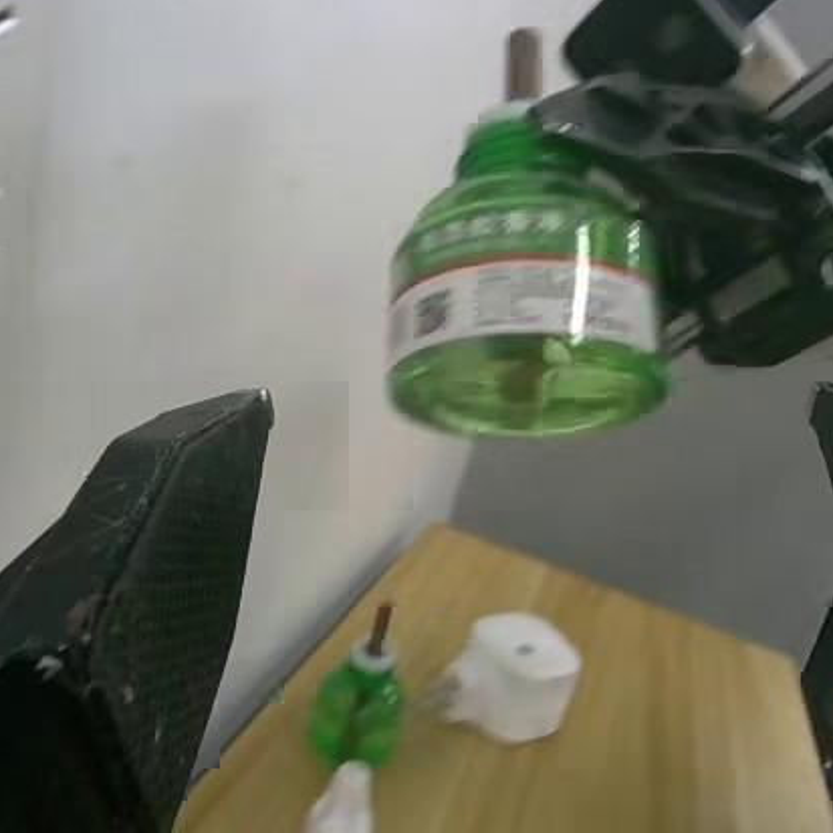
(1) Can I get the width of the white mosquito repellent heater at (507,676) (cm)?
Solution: Something like 5.6 centimetres.
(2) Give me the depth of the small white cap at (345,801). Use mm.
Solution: About 264 millimetres from the camera.
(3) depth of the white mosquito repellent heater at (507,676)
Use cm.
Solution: Depth: 36.0 centimetres.
